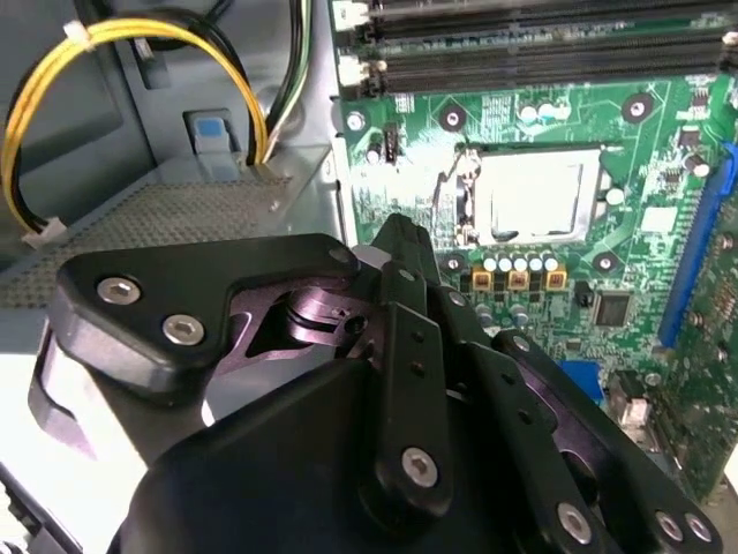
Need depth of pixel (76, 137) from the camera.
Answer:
19.8 cm
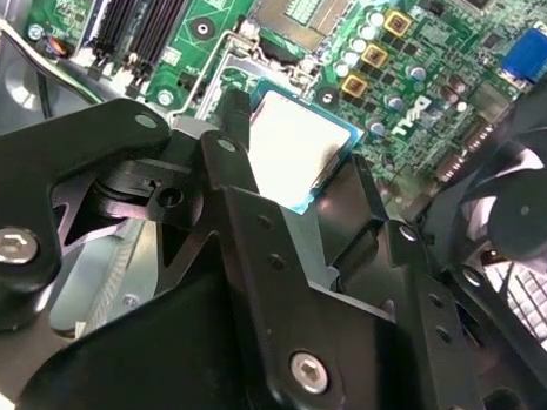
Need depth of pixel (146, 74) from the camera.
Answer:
23.5 cm
